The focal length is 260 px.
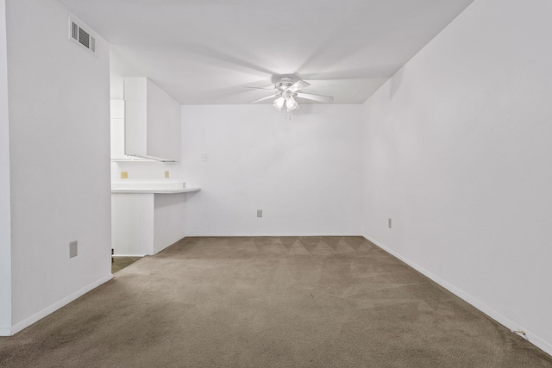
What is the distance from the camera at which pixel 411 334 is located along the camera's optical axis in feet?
5.08

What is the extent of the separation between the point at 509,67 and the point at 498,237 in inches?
42.4

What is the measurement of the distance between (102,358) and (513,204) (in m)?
2.46

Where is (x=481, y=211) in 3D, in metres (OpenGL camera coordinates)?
(1.45, -0.19, -1.86)

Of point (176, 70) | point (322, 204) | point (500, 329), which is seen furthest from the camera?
point (322, 204)

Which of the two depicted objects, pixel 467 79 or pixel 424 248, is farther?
pixel 424 248

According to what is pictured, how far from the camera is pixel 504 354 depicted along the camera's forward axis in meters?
1.38

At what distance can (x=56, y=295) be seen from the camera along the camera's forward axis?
187 cm

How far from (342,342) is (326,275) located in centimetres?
112

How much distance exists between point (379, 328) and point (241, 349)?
0.84 m

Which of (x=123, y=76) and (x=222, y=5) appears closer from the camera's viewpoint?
(x=222, y=5)

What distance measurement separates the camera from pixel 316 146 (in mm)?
4523

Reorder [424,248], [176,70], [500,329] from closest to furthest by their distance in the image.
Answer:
1. [500,329]
2. [424,248]
3. [176,70]

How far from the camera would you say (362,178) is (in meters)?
4.50

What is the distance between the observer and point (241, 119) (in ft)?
14.8

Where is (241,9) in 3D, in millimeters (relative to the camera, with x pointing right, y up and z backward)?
(-262, 1344, -2021)

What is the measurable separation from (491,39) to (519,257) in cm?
142

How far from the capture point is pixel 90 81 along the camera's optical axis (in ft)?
7.31

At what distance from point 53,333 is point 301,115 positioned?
13.2 ft

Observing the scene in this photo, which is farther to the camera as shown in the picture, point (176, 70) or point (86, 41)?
point (176, 70)

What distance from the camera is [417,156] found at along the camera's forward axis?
8.96 feet

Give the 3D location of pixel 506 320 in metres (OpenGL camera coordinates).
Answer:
(1.44, -0.85, -1.64)

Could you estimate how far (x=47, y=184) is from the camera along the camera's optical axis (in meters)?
1.80
